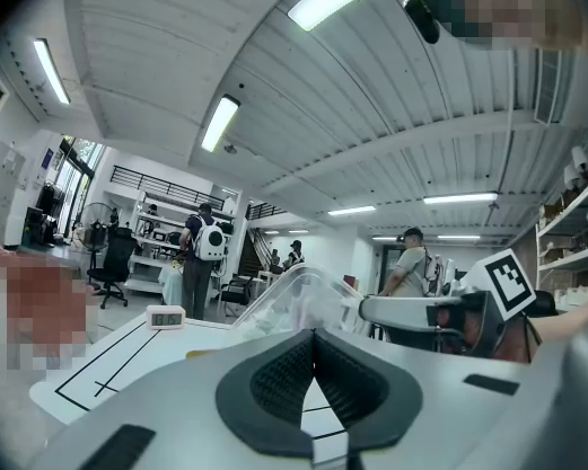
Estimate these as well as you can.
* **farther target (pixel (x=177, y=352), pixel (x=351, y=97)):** pixel (x=351, y=97)
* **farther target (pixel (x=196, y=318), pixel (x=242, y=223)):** pixel (x=242, y=223)
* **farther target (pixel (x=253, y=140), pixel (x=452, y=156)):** pixel (x=253, y=140)
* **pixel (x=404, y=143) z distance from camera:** 1.7 m
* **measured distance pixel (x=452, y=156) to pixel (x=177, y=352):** 3.2 m
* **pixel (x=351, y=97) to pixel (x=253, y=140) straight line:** 1.6 m
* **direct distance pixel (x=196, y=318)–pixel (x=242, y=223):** 2.4 m
